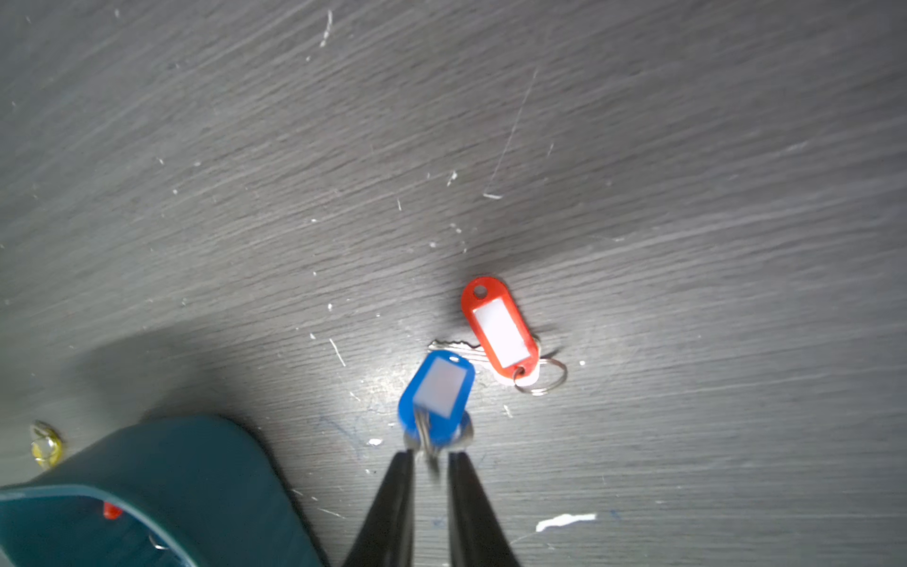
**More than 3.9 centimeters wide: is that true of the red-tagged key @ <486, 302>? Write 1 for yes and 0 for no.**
0

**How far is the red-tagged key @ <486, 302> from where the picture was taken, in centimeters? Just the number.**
14.1

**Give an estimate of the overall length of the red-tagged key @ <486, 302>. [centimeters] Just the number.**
4.8

